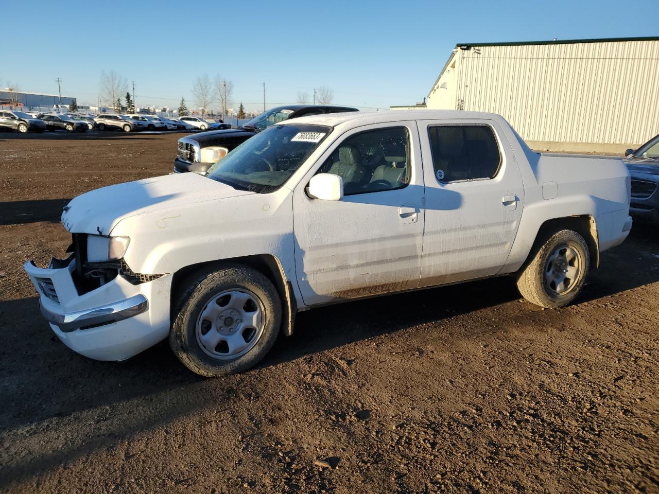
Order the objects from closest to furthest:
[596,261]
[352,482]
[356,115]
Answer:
[352,482] → [356,115] → [596,261]

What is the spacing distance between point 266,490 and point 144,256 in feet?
5.34

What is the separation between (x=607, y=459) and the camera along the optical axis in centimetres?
294

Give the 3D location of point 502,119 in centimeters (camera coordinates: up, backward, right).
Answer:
(115, -484, 156)

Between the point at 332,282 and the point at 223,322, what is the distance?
864 millimetres

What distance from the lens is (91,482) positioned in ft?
8.96

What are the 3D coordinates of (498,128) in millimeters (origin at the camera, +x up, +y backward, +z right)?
(1068, -4812, 1522)

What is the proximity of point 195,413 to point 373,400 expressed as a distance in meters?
1.15

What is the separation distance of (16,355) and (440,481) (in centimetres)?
323

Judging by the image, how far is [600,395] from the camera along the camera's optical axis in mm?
3629

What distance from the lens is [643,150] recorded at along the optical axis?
9.45 m

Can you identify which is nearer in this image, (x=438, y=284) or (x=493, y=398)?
(x=493, y=398)

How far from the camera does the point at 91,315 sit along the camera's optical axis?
3.40 metres

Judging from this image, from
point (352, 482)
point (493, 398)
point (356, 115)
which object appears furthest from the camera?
point (356, 115)

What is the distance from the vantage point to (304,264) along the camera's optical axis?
12.8 ft

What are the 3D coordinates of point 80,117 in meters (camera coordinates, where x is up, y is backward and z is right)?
(13.56, -55.78, -26.02)

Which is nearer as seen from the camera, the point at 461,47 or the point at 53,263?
the point at 53,263

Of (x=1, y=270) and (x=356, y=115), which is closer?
(x=356, y=115)

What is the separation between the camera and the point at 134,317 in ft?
11.3

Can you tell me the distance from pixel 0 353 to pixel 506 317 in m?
4.27

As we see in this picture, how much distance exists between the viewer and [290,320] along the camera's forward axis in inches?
156

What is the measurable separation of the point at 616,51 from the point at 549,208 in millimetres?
27500

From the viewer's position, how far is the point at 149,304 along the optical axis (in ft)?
11.4
